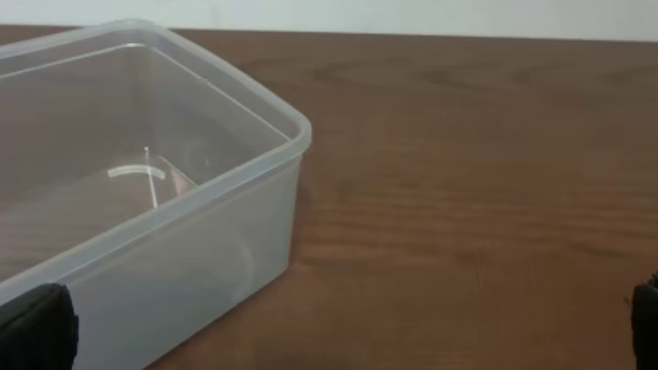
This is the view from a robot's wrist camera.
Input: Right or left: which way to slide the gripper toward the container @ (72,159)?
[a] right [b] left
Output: b
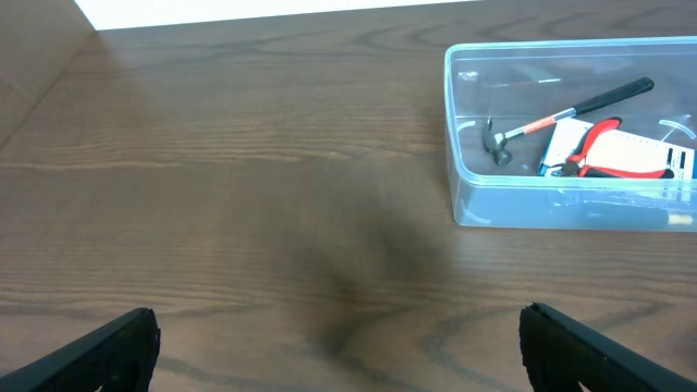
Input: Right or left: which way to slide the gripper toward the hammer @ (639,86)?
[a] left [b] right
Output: b
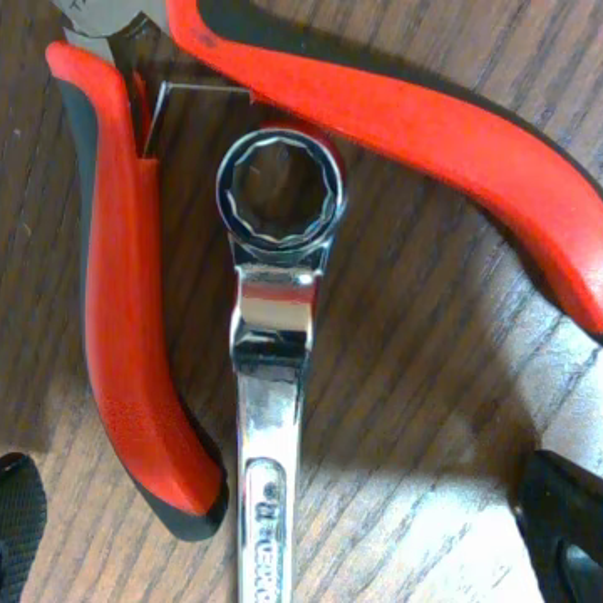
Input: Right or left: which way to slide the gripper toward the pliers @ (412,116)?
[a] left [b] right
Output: b
